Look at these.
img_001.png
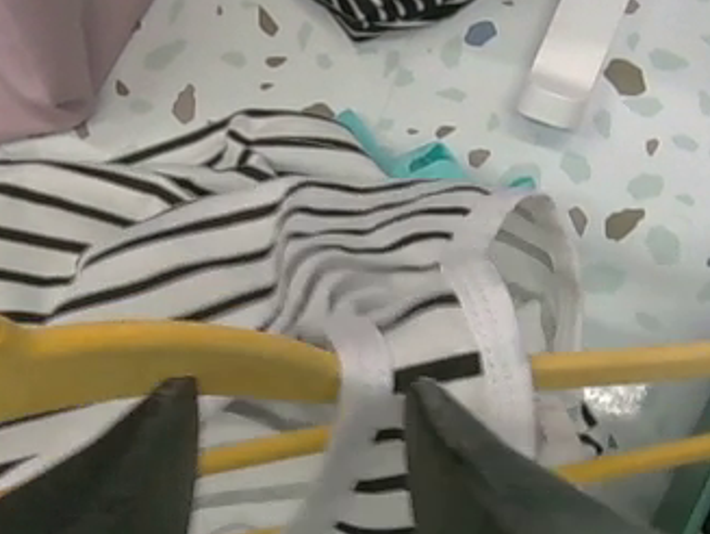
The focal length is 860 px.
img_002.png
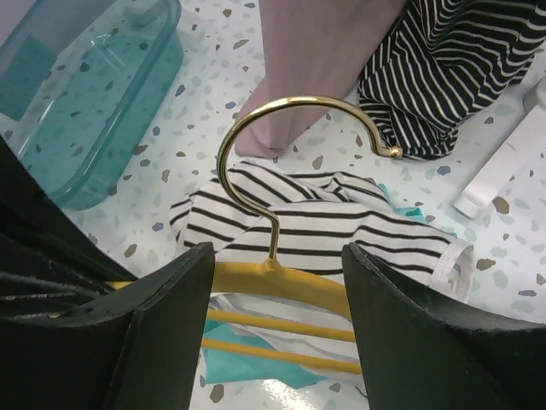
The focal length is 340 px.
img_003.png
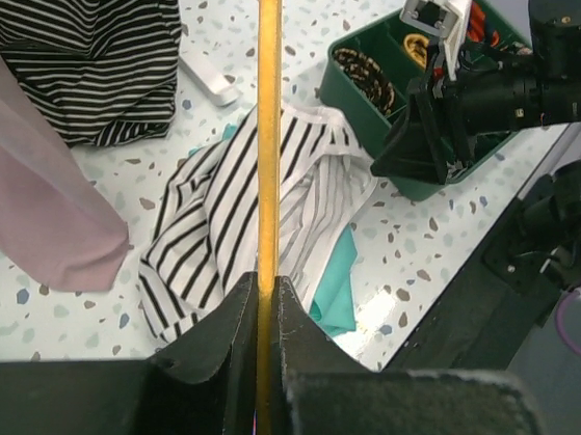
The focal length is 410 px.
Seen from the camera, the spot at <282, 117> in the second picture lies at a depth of 38.1 cm.
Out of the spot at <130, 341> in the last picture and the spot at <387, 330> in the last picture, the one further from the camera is the spot at <387, 330> in the last picture.
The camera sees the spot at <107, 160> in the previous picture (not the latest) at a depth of 41.7 cm.
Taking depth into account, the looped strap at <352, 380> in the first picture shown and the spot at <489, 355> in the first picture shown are 2.9 cm apart.
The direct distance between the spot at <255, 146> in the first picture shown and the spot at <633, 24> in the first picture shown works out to 18.8 cm.
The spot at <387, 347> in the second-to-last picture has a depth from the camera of 9.0 cm.
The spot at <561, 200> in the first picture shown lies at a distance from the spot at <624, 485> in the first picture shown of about 12.9 cm.
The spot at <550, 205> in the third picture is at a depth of 50.6 cm.
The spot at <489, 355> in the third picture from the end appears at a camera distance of 17.8 cm.
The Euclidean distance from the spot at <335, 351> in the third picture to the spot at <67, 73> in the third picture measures 48.6 cm.
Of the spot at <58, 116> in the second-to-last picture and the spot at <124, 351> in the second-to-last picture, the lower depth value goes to the spot at <124, 351> in the second-to-last picture.
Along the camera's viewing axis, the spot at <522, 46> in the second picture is 23.6 cm out.
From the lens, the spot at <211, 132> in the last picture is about 52.6 cm away.
